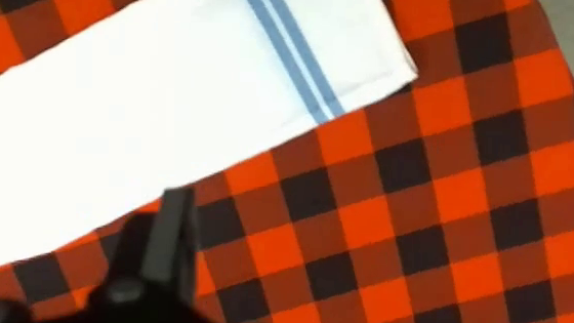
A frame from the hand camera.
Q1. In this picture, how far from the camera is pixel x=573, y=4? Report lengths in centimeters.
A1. 126.7cm from the camera.

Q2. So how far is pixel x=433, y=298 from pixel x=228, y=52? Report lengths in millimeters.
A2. About 288mm apart.

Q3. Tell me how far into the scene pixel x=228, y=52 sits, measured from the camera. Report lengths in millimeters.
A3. 574mm or so.

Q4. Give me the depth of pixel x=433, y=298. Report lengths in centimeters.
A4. Roughly 67.7cm from the viewpoint.

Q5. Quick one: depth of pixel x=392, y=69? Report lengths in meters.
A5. Looks like 0.584m.

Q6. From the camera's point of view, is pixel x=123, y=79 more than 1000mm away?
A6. No.

